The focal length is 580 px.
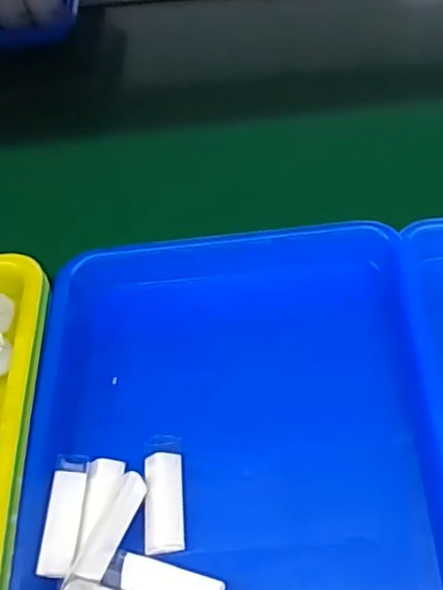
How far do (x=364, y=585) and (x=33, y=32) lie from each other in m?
0.650

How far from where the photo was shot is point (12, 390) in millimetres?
368

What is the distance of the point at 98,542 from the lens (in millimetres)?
321

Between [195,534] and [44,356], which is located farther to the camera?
[44,356]

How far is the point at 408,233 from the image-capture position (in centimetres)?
40.7

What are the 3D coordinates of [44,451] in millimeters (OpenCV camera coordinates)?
(-102, 93, 365)

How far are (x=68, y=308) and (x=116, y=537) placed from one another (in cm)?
16.2

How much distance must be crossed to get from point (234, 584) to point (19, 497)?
0.128 metres

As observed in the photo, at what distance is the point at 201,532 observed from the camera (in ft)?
1.121

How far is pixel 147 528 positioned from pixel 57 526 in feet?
0.160

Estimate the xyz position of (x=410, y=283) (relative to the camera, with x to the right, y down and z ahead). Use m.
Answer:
(0.131, -0.008, 0.386)

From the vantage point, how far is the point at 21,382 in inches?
14.78

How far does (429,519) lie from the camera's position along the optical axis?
32.1cm

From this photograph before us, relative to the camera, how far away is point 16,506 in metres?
0.339

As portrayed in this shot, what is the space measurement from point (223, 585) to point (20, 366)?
17.8 cm

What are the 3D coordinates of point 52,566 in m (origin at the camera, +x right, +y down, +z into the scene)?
(-0.089, 0.147, 0.332)

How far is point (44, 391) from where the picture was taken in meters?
0.382

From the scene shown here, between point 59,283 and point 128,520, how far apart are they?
17.3cm

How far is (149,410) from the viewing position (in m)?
0.389
